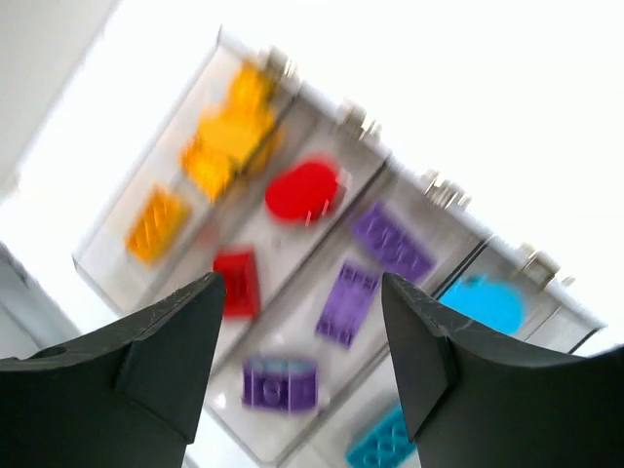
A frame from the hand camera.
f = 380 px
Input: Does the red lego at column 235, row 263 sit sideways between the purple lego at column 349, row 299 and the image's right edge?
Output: no
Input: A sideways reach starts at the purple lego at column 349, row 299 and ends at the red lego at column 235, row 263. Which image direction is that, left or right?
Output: left
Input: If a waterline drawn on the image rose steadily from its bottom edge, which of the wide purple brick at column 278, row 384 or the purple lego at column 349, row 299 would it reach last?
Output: the purple lego
